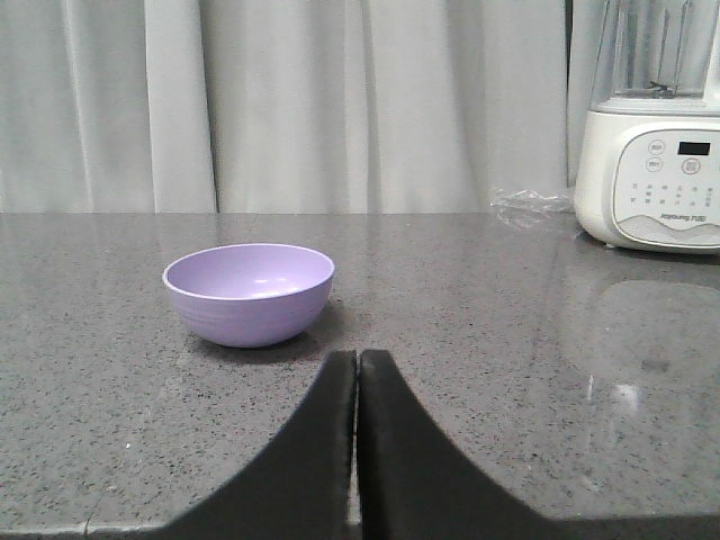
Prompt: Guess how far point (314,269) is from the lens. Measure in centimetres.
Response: 48.3 cm

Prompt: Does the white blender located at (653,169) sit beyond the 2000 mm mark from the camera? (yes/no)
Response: no

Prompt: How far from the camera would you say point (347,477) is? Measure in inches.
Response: 2.9 in

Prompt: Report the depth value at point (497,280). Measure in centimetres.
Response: 59.8 cm

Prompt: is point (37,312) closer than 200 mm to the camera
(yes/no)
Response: no

